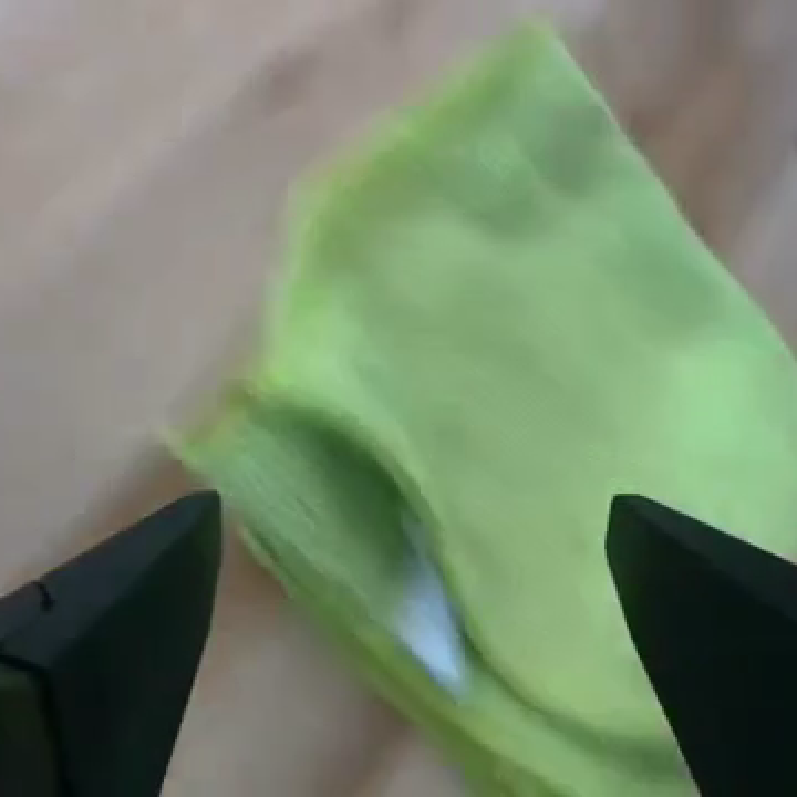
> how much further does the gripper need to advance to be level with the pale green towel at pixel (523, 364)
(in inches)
Still 3.0 in.
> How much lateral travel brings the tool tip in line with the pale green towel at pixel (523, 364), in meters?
For the pale green towel at pixel (523, 364): 0.030 m right.
